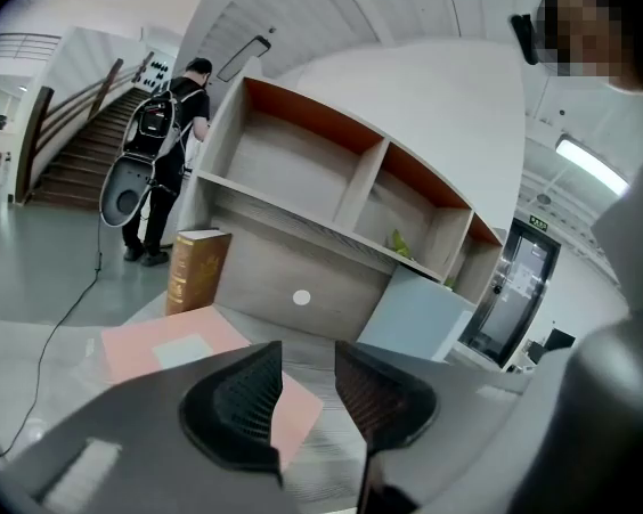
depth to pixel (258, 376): 6.8 cm.
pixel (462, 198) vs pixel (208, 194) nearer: Pixel (208, 194).
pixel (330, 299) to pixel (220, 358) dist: 46.4 cm.
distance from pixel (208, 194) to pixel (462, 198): 60.5 cm.
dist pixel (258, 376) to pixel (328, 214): 41.8 cm.
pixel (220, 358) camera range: 6.1 cm.
